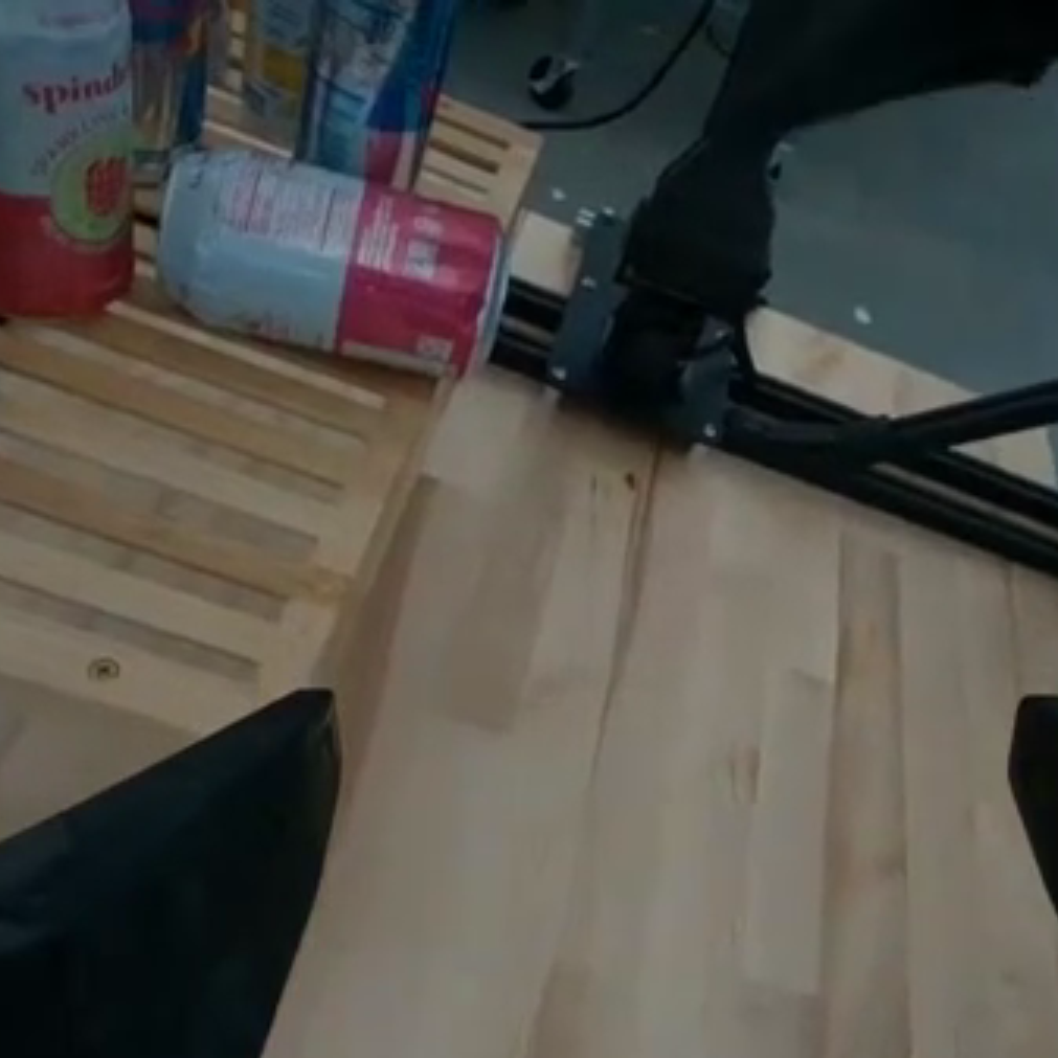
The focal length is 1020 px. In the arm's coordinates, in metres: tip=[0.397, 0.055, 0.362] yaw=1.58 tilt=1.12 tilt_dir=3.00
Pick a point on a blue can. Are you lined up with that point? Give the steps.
Blue can: pixel (158, 92)
Going straight down, the gripper lands: below the picture
Gap right in the picture ≈ -0.160 m
Gap up in the picture ≈ 0.347 m
Picture right, in the arm's axes = (cos(yaw), sin(yaw)) = (cos(1.58), sin(1.58)) = (-0.009, 1.000)
Picture up, in the arm's axes = (-sin(yaw), cos(yaw)) = (-1.000, -0.009)
Move = gap right · picture right + gap up · picture up = -0.160 · (-0.009, 1.000) + 0.347 · (-1.000, -0.009) = (-0.346, -0.163) m
Target = tip + move = (0.397, 0.055) + (-0.346, -0.163) = (0.051, -0.108) m
Length of the move = √((-0.346)² + (-0.163)²) = 0.382 m
Lined up (within 0.02 m)? 0.382 ≥ 0.02, so no
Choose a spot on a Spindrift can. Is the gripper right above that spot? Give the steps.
Spindrift can: pixel (26, 51)
Going straight down, the gripper lands: below the picture
Gap right in the picture ≈ -0.168 m
Gap up in the picture ≈ 0.250 m
Picture right, in the arm's axes = (cos(yaw), sin(yaw)) = (cos(1.58), sin(1.58)) = (-0.009, 1.000)
Picture up, in the arm's axes = (-sin(yaw), cos(yaw)) = (-1.000, -0.009)
Move = gap right · picture right + gap up · picture up = -0.168 · (-0.009, 1.000) + 0.250 · (-1.000, -0.009) = (-0.248, -0.170) m
Target = tip + move = (0.397, 0.055) + (-0.248, -0.170) = (0.149, -0.115) m
Length of the move = √((-0.248)² + (-0.170)²) = 0.301 m
Lined up (within 0.02 m)? 0.301 ≥ 0.02, so no
